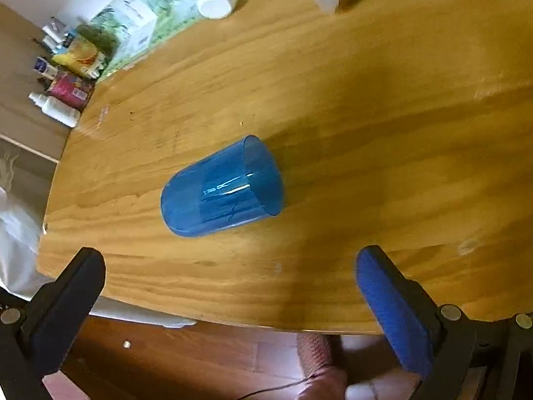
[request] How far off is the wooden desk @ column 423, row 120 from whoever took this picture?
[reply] ~8.5 inches.
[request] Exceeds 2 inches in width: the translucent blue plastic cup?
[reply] Yes.
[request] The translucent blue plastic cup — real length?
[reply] ~4.5 inches.
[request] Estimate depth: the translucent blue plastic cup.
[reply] ~9.4 inches.
